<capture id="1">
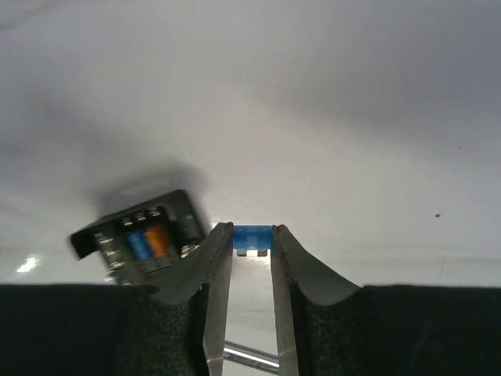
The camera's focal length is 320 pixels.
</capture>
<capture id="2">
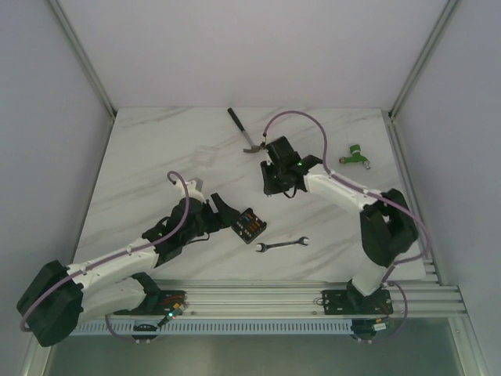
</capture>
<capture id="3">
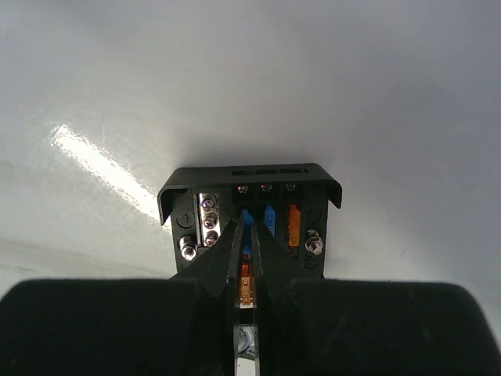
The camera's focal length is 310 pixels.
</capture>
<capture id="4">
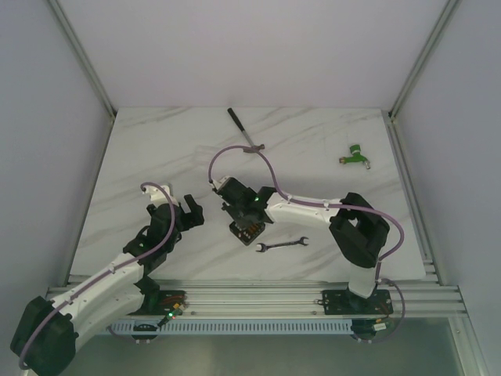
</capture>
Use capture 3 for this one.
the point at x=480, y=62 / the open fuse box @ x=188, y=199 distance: 17.0cm
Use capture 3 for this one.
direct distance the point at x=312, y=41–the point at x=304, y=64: 1.2cm
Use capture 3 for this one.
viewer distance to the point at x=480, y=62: 16.2cm
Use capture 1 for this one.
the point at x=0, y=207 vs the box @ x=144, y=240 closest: the box @ x=144, y=240
